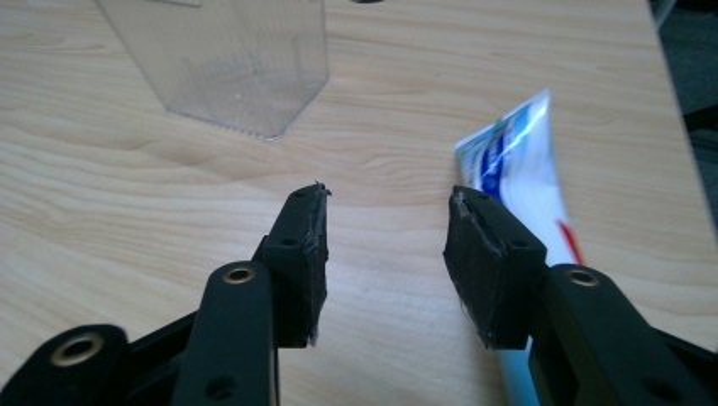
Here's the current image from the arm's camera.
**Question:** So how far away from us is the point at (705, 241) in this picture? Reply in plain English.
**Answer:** The scene depth at the point at (705, 241) is 17.6 centimeters.

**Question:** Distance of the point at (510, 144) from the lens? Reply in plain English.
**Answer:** The camera sees the point at (510, 144) at a depth of 17.4 centimeters.

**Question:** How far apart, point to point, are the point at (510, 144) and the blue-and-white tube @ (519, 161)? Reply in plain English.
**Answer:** The estimated distance from the blue-and-white tube @ (519, 161) to the point at (510, 144) is 0.9 centimeters.

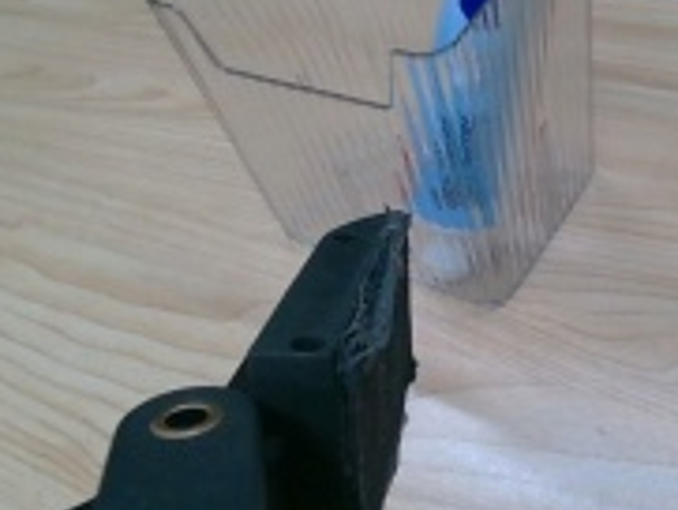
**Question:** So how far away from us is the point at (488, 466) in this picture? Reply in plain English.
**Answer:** The scene depth at the point at (488, 466) is 23.4 centimeters.

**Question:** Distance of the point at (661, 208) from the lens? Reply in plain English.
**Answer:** The camera sees the point at (661, 208) at a depth of 27.8 centimeters.

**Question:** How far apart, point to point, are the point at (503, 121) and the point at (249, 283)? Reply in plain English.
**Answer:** The estimated distance from the point at (249, 283) to the point at (503, 121) is 12.8 centimeters.

